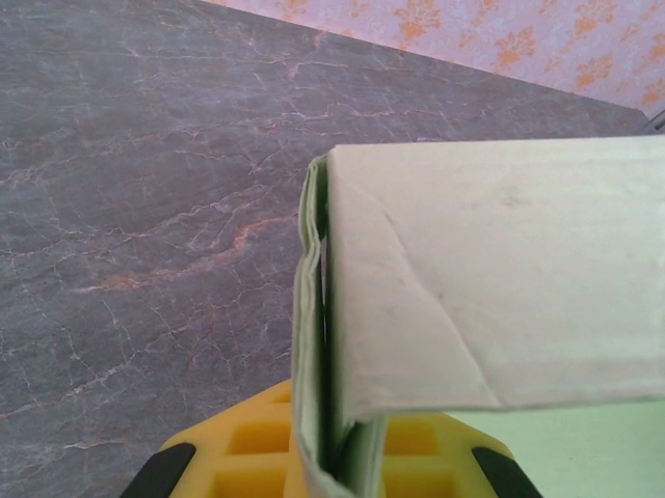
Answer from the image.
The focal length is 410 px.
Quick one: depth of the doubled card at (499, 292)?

6.4 cm.

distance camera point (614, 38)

52.4 cm.

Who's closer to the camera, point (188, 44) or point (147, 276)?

Point (147, 276).

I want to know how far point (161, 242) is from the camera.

25.3 cm.

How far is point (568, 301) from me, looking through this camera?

6.3 cm.

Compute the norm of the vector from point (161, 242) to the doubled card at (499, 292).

22.9 cm.

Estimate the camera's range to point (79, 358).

20.5 cm.

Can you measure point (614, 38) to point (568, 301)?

63.5 cm.

